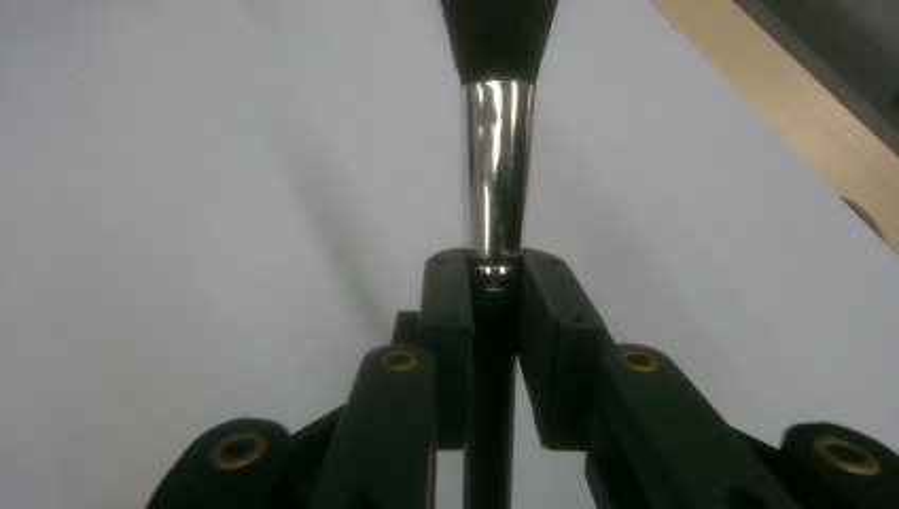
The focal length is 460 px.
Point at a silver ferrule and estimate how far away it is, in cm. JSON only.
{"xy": [501, 100], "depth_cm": 7.8}
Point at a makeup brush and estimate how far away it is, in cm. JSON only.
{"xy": [497, 28], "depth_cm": 7.6}
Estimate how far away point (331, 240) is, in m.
0.191
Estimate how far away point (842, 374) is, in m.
0.198
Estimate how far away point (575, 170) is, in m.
0.223
